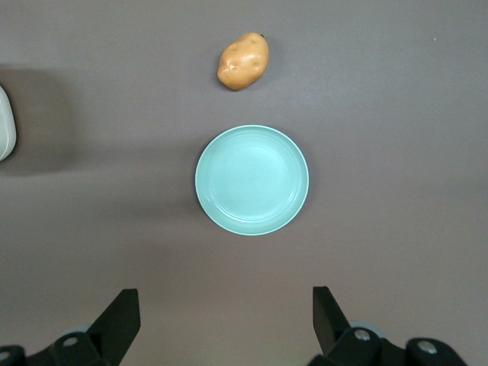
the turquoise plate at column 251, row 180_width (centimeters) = 20
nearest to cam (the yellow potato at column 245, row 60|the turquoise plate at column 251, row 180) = yellow potato
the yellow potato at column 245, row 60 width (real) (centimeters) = 6
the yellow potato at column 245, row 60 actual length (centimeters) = 9
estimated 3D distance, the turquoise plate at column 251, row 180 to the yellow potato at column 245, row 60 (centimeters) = 20
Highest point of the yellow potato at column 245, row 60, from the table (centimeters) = 4
